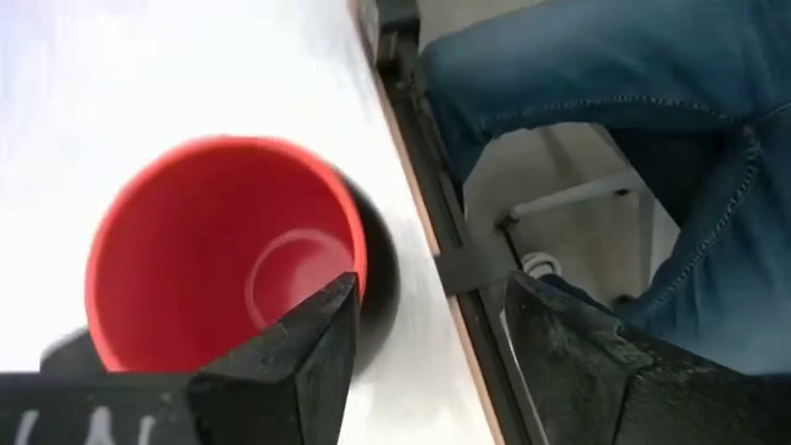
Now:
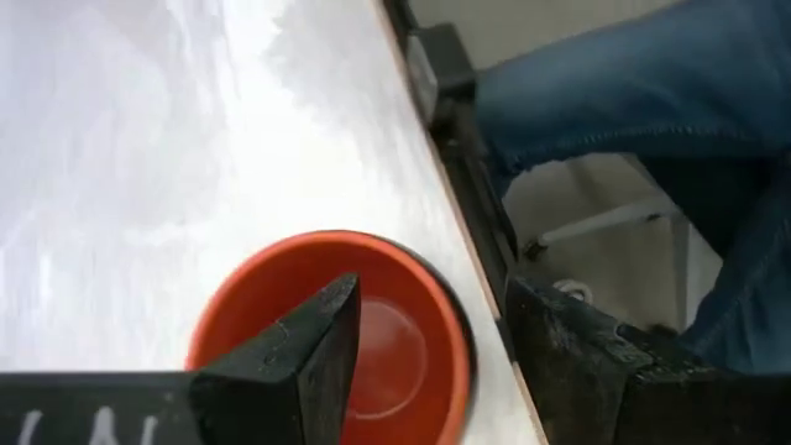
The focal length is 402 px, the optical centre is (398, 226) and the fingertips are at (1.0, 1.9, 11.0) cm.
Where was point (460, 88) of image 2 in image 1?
[402, 24]
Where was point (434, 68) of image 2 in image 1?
[377, 3]
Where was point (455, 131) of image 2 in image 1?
[402, 72]
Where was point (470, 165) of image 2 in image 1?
[415, 105]
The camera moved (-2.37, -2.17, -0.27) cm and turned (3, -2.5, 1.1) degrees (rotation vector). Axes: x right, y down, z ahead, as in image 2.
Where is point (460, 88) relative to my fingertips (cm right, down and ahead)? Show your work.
Match in image 1: (402, 24)
Lens distortion: small
Corrected for the turn = (402, 24) rotated by (-3, 2.5, -1.1) degrees = (416, 49)
Shift in x = 416 - 460 = -44 px
Pixels from centre = 416 - 398 = 18 px
Depth = (focal length * move right - pixels from centre * move ahead) / shift = (402 * (-2.37) - 18 * (-0.27)) / (-44) = (-952.74 - (-4.86)) / (-44) = -947.88 / (-44) = 21.5 cm
Right of the camera = (x - centre x) * depth / focal length = (460 - 398) * 21.5 / 402 = 3.3 cm
Down from the camera = (y - centre y) * depth / focal length = (88 - 226) * 21.5 / 402 = -7.4 cm
From the fingertips = (right, down, depth) - fingertips = (3.3, -7.4, 21.5) - (1.0, 1.9, 11.0) = (2.3, -9.3, 10.5) cm
Between the fingers? no
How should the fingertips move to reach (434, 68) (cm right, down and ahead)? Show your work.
Match in image 1: (377, 3)
Lens distortion: small
Corrected for the turn = (377, 3) rotated by (-3, 2.5, -1.1) degrees = (391, 30)
Shift in x = 391 - 434 = -43 px
Pixels from centre = 391 - 398 = -7 px
Depth = (focal length * move right - pixels from centre * move ahead) / shift = (402 * (-2.37) - (-7) * (-0.27)) / (-43) = (-952.74 - 1.89) / (-43) = -954.63 / (-43) = 22.2 cm
Right of the camera = (x - centre x) * depth / focal length = (434 - 398) * 22.2 / 402 = 2.0 cm
Down from the camera = (y - centre y) * depth / focal length = (68 - 226) * 22.2 / 402 = -8.7 cm
From the fingertips = (right, down, depth) - fingertips = (2.0, -8.7, 22.2) - (1.0, 1.9, 11.0) = (1.0, -10.6, 11.2) cm
Between the fingers? no
